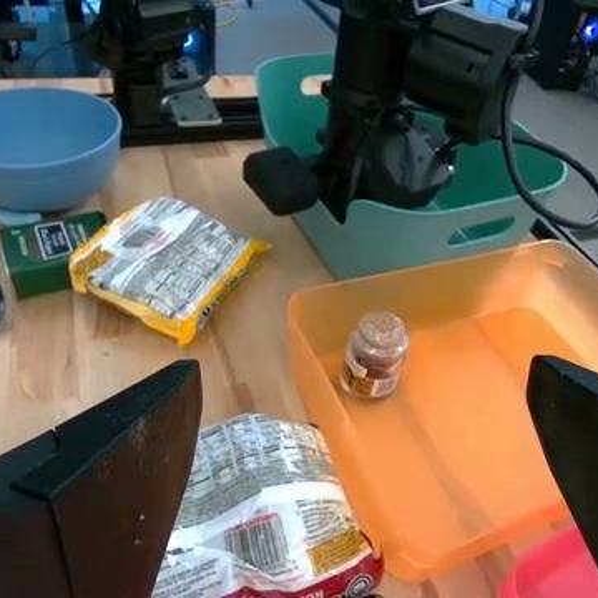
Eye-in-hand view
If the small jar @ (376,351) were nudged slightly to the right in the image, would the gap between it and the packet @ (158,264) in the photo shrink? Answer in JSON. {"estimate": "no"}
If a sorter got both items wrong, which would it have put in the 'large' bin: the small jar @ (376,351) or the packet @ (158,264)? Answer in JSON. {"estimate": "the small jar"}
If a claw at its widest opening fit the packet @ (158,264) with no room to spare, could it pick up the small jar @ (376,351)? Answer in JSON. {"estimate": "yes"}
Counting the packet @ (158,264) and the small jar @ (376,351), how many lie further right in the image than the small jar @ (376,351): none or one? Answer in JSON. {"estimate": "none"}
